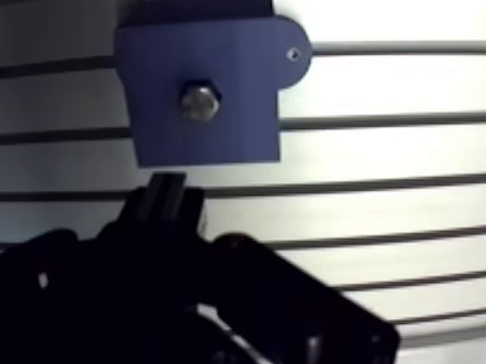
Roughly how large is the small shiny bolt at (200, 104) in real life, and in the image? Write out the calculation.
Physical size ≈ 1.8 cm
Edge pixels: (200, 83), (200, 121)
Apparent size = 121 - 83 = 38 px
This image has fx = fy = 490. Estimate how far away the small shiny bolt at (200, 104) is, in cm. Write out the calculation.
Distance from the camera = focal length * physical size / apparent size = 490 * 1.8 / 38 = 23.2 cm
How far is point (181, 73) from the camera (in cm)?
22.7
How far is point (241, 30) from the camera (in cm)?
21.8
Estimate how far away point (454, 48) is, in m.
0.297
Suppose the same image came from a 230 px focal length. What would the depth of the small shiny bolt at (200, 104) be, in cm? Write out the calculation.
Distance from the camera = focal length * physical size / apparent size = 230 * 1.8 / 38 = 10.9 cm
